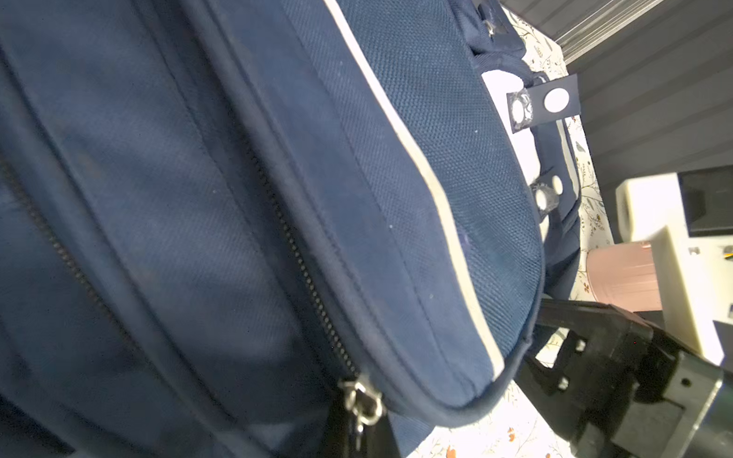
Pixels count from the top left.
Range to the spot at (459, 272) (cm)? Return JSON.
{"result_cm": 10.6}
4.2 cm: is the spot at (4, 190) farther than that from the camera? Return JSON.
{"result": true}
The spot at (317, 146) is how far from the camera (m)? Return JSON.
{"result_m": 0.079}
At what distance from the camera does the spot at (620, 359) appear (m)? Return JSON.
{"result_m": 0.164}
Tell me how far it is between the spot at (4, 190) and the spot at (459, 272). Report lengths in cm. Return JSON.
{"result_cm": 12.1}
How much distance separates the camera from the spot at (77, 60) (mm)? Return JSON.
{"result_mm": 72}
